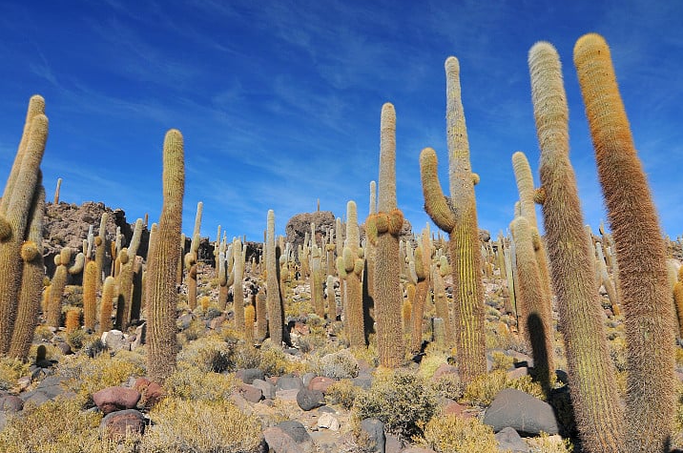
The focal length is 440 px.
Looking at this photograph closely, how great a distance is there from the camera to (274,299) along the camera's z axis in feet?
55.0

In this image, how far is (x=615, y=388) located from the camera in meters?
5.71

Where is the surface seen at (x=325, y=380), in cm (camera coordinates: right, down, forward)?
(-35, 344, 972)

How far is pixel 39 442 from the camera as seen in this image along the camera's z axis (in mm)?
4588

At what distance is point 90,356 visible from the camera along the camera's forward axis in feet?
46.7

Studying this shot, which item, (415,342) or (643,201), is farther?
(415,342)

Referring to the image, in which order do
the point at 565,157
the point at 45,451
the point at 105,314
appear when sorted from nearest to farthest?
the point at 45,451, the point at 565,157, the point at 105,314

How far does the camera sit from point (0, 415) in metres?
7.00

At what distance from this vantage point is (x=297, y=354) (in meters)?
15.9

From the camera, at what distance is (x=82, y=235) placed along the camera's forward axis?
37276 mm

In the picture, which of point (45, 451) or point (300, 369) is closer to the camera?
point (45, 451)

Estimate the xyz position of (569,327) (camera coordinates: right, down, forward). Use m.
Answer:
(3.12, 1.39, 6.04)

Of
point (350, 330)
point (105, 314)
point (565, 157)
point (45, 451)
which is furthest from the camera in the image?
point (105, 314)

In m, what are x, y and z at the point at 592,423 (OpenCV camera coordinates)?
(3.23, 2.54, 5.66)

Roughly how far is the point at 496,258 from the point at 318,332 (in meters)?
36.1

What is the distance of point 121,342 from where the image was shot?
53.8 ft

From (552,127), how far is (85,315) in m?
19.1

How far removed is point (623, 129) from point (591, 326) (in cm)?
264

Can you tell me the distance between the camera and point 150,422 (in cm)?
670

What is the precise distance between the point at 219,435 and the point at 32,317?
862 cm

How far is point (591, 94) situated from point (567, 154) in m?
0.88

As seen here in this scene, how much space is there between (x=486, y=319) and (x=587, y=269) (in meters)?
18.7

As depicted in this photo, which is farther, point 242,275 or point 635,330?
point 242,275
